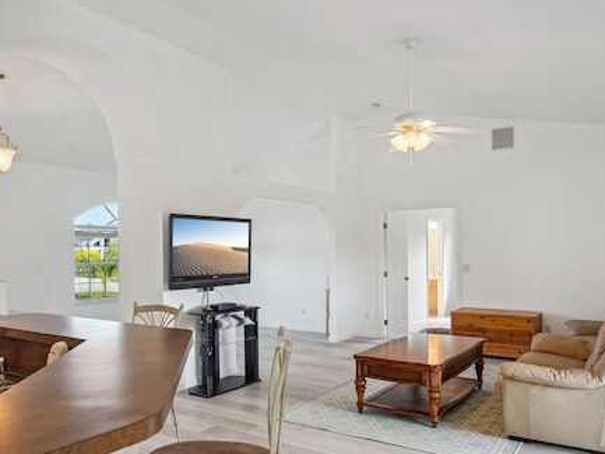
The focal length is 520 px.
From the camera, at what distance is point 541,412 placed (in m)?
3.41

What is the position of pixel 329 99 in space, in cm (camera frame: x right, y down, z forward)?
(37, -171, 702)

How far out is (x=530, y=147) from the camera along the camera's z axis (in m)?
6.60

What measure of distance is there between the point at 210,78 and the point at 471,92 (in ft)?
9.29

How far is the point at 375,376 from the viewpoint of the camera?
169 inches

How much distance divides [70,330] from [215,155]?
3256 mm

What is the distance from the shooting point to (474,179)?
23.2 feet

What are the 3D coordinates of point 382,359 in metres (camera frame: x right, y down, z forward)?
(0.66, 1.10, 4.23)

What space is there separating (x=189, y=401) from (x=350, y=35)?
11.6 feet

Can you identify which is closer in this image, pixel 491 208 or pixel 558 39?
pixel 558 39

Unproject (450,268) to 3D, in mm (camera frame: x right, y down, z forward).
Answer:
(3226, 912, 11004)

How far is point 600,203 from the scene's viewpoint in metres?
6.07

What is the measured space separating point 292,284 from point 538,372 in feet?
19.3

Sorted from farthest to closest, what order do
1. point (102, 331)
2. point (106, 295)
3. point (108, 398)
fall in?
point (106, 295) > point (102, 331) > point (108, 398)

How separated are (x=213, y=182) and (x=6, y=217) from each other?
349cm

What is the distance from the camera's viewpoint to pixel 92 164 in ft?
26.6

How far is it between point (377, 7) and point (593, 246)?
4349mm

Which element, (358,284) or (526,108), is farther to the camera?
(358,284)

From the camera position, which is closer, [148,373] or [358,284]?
[148,373]

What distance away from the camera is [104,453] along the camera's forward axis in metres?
1.10

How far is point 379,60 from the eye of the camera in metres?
4.89

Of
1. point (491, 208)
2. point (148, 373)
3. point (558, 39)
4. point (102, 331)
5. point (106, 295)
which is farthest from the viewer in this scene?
point (106, 295)

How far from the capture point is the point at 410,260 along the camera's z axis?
8.78m
